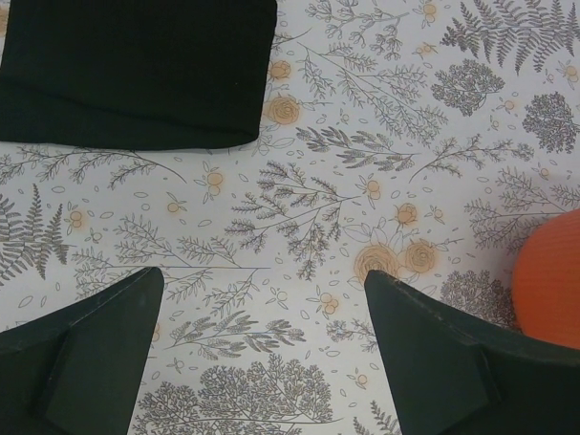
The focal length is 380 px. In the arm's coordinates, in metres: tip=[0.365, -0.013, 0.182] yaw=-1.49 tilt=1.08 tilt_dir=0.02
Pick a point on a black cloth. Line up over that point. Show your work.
Black cloth: at (98, 74)
Spot straight below the gripper: (242, 293)
Offset right in the picture: about -0.124 m
Offset up in the picture: about 0.176 m
Picture right, in the arm's axes = (cos(yaw), sin(yaw)) = (cos(-1.49), sin(-1.49)) = (0.081, -0.997)
Picture up, in the arm's axes = (-sin(yaw), cos(yaw)) = (0.997, 0.081)
Move = offset right * picture right + offset up * picture up = -0.124 * (0.081, -0.997) + 0.176 * (0.997, 0.081) = (0.165, 0.138) m
Target = tip + move = (0.365, -0.013) + (0.165, 0.138) = (0.530, 0.125) m
Length of the move = sqrt(0.165^2 + 0.138^2) = 0.215 m
Lined up before moving (within 0.02 m)? 0.215 >= 0.02, so no
